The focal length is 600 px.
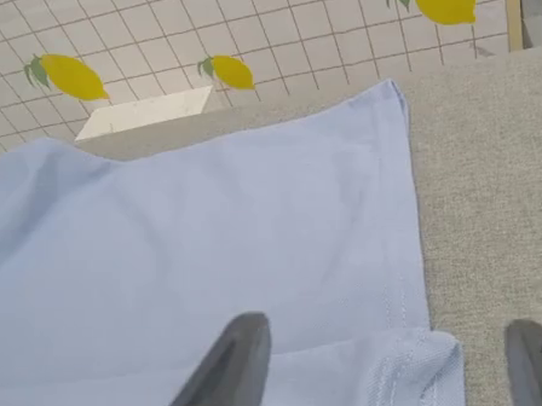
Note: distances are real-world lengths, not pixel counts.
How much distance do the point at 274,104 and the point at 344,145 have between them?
0.347 ft

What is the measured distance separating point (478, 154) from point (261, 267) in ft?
0.396

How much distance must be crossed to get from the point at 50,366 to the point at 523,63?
29.9cm

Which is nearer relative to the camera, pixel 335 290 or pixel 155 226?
pixel 335 290

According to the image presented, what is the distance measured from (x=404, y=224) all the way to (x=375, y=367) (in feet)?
0.277

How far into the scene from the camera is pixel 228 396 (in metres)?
0.088

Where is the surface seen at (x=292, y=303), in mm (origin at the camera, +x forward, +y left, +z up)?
(252, -9, -43)

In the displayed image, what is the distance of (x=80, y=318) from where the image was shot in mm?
293

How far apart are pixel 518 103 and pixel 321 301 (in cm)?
16.1

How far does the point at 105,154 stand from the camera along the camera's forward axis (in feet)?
1.412

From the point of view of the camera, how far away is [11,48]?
3.138ft

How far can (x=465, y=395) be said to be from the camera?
186mm

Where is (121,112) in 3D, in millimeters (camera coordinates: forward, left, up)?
(959, 218, 131)

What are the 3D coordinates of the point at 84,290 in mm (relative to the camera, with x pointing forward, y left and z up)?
(307, 91, -44)

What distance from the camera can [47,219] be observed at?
36.5 centimetres

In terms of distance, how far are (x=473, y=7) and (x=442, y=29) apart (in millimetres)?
48

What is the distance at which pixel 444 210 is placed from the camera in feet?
0.873

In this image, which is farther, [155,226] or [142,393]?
[155,226]

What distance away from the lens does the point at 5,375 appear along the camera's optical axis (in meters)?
0.280

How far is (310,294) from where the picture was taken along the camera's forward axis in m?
0.252
